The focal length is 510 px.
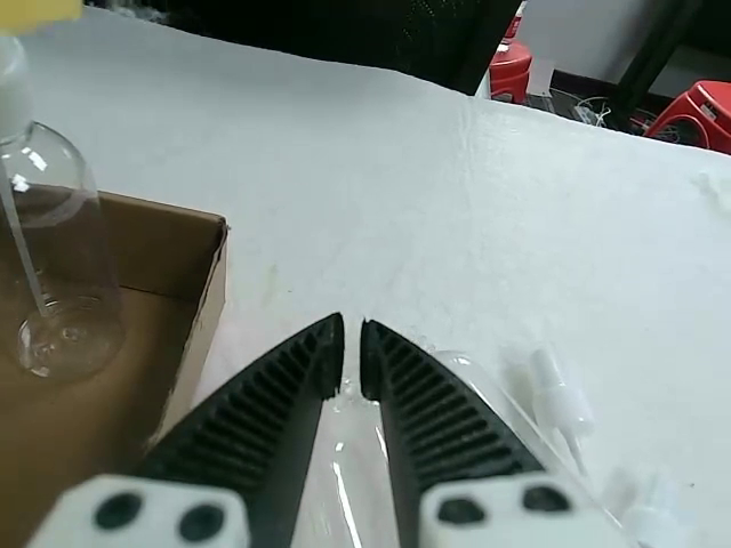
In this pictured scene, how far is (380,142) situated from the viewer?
383mm

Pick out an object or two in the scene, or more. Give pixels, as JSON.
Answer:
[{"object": "clear bottle", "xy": [348, 457]}, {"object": "box", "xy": [211, 308]}]

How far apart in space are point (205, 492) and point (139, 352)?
0.547 ft

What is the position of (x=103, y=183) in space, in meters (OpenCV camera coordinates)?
(-0.153, -0.052, 0.292)

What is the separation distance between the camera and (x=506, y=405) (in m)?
0.244

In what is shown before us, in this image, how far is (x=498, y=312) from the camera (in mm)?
286

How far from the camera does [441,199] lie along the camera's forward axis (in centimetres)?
35.0

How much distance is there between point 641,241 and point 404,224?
173mm

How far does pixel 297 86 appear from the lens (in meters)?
0.409

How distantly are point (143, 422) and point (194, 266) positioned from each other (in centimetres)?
6.6

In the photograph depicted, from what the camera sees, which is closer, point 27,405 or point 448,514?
point 448,514

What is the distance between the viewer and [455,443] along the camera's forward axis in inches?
3.58

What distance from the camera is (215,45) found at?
42.6cm

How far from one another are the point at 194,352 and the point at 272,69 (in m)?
0.303

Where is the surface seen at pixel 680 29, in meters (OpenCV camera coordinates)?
(0.842, -0.677, 1.418)

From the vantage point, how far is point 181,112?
1.161 feet

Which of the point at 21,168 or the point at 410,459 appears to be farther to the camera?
the point at 21,168

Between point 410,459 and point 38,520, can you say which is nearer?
point 410,459
